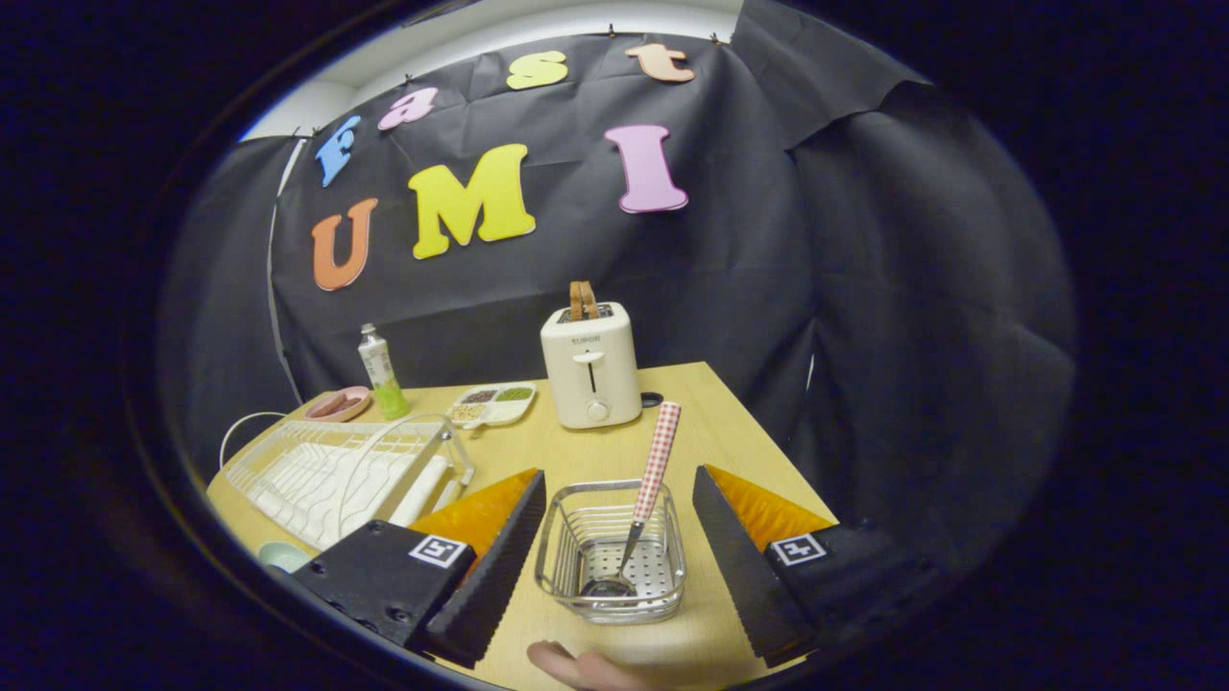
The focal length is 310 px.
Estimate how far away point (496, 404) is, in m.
0.513
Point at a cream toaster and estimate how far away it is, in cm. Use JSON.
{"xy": [587, 344], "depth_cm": 37.8}
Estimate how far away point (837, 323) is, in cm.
59.2
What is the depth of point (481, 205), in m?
0.600
